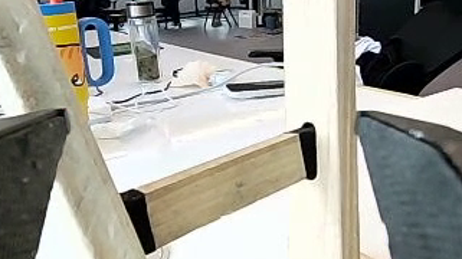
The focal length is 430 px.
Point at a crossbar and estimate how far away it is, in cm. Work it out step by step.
Location: (219, 183)
Endpoints: (216, 159), (235, 210)
Size in pixels = √((235 - 216)² + (210 - 159)²) = 54 px
Actual size ≈ 2.6 cm
Depth = focal length · actual size / size in pixels = 430 · 2.6 / 54 = 20.7 cm
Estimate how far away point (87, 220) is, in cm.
14.4
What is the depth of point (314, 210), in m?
0.234
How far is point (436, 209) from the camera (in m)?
0.067
